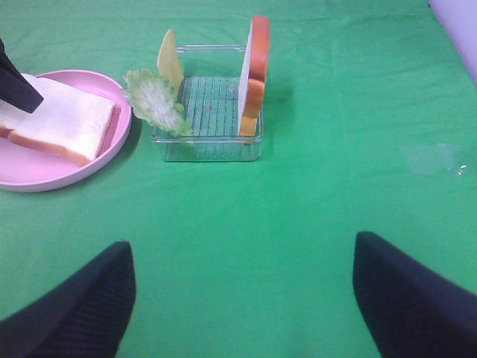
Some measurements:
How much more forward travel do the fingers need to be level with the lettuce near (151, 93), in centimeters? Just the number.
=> 35.0
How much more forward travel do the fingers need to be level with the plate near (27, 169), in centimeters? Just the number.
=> 32.7
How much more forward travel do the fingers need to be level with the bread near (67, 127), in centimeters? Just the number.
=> 35.8
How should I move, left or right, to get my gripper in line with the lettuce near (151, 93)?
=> left
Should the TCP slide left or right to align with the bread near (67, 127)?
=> left
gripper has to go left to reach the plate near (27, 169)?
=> Yes
